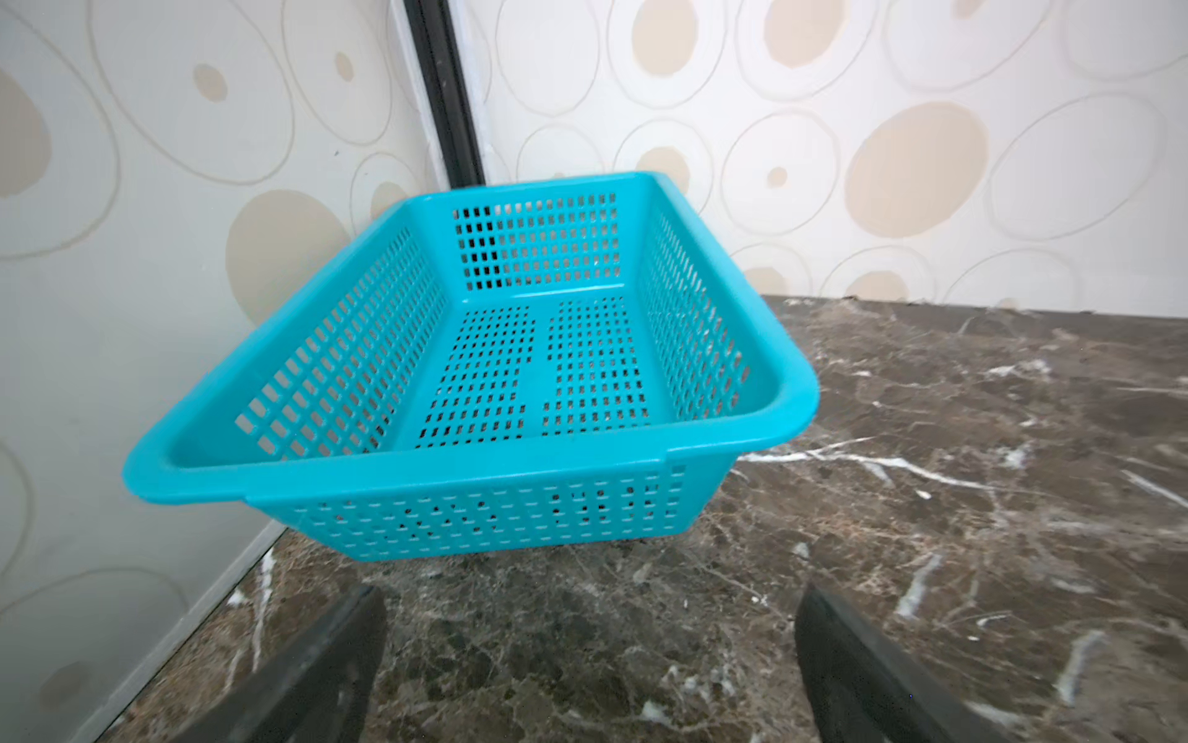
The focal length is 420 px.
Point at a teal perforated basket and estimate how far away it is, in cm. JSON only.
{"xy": [521, 378], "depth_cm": 34.2}
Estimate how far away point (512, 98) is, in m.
0.426
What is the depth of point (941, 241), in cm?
39.2
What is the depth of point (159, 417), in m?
0.239
